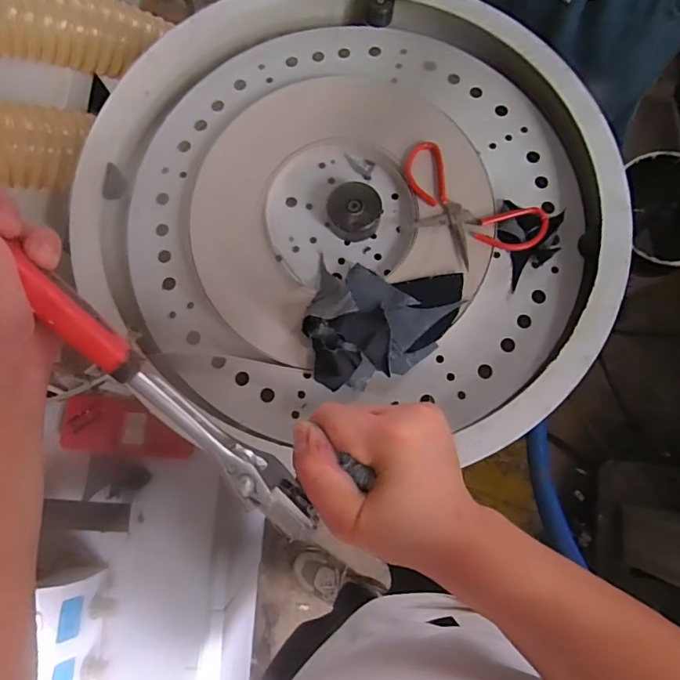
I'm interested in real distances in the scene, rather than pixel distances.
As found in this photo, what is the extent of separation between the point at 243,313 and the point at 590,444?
1.073 m

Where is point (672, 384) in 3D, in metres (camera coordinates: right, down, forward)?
(0.913, 0.122, 1.362)

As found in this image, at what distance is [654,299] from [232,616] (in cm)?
127.7

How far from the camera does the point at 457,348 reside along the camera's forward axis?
23.09 inches

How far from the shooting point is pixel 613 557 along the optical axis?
3.881 ft

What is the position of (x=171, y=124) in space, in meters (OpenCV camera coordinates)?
(-0.227, -0.289, 0.666)

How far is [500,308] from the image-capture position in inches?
23.18

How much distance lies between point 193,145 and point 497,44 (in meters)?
0.418

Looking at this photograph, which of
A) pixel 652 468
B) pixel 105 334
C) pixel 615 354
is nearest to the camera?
pixel 105 334

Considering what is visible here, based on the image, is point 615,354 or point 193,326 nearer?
point 193,326

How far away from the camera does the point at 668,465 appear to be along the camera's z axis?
119.6cm

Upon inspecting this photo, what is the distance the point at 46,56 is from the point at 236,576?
933 millimetres

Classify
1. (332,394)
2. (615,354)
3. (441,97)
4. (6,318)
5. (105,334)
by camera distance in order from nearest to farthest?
(6,318)
(105,334)
(332,394)
(441,97)
(615,354)

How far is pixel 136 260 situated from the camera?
627 mm

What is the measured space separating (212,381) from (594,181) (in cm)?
51.1

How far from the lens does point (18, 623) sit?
0.810 feet

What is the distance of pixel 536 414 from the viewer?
0.523 meters

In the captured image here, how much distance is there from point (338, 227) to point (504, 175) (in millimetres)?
231

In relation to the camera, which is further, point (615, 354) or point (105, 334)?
point (615, 354)

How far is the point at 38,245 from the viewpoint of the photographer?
0.832 feet

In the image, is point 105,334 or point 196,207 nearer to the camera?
point 105,334

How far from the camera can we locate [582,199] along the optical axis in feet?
1.999

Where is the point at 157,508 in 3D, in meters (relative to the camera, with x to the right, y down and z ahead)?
(-0.316, 0.293, 0.860)
